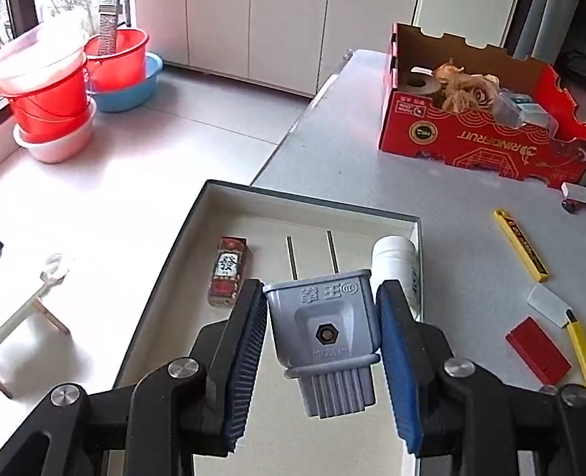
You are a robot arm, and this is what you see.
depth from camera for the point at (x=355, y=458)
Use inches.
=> 10.0 inches.
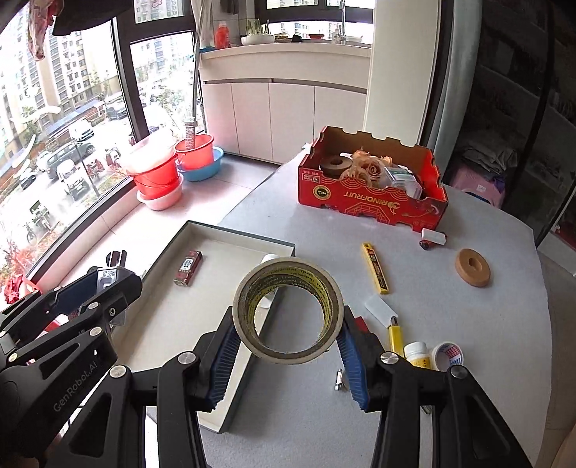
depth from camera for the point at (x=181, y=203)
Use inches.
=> 55.3 inches.
